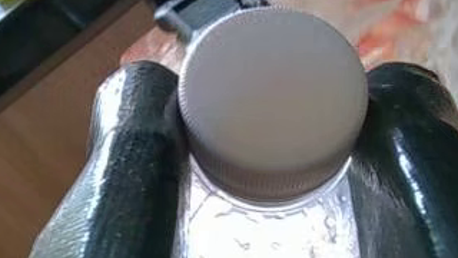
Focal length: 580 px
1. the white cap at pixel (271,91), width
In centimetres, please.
I'd estimate 3cm.
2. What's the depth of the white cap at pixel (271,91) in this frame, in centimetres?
I'd say 8cm.
